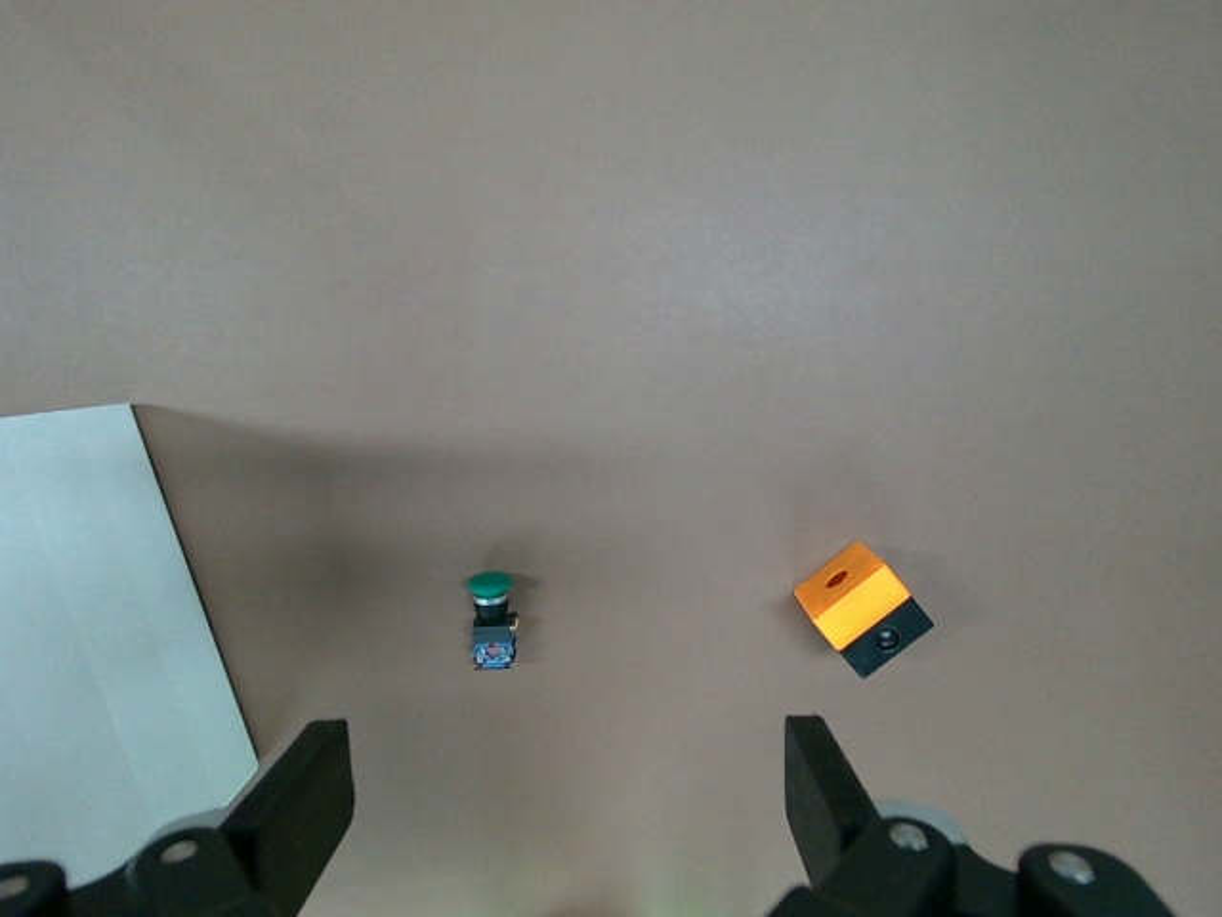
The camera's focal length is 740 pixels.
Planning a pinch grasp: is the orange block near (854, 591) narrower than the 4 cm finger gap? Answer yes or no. No.
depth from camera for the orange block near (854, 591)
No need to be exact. 57 cm.
